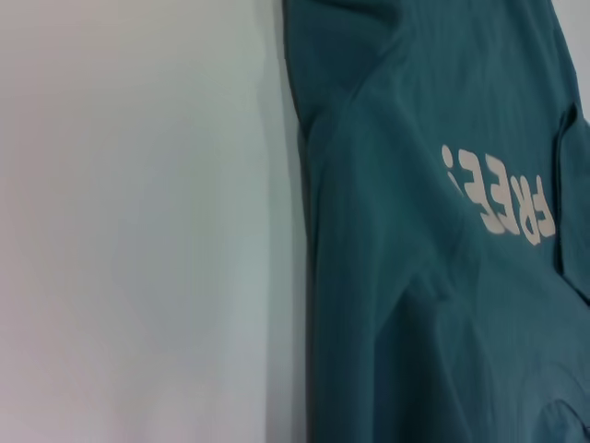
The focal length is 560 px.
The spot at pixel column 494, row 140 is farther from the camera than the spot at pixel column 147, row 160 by 208 mm.
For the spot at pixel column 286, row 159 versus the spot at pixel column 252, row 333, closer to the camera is the spot at pixel column 252, row 333.
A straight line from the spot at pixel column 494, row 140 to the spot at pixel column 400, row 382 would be 220 mm long.
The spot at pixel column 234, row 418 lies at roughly 167 mm from the camera.
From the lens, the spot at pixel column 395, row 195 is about 239 mm away.
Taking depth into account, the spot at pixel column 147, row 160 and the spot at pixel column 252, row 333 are 63 mm apart.
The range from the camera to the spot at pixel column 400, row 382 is 211 mm.
